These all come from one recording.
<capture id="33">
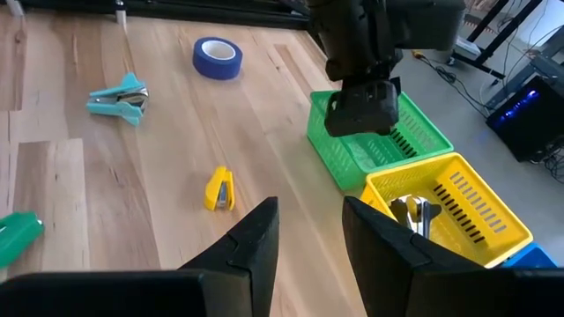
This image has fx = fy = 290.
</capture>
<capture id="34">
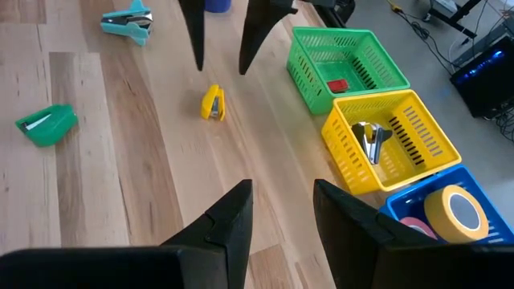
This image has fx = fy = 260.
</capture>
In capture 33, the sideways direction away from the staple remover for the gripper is right.
